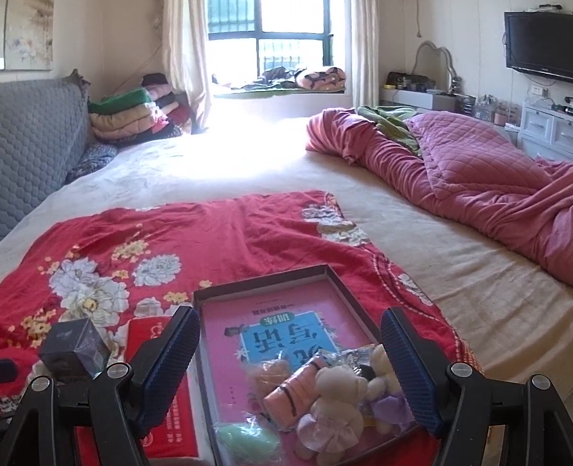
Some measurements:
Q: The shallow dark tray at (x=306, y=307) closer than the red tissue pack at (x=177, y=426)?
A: no
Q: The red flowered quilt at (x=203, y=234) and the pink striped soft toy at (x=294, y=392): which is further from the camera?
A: the red flowered quilt
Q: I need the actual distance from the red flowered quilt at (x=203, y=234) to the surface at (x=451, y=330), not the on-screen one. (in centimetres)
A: 54.1 cm
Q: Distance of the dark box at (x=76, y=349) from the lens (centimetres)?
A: 28.5 cm
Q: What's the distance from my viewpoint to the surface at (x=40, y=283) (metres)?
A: 0.490 m
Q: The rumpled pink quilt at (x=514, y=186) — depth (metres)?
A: 0.626 m
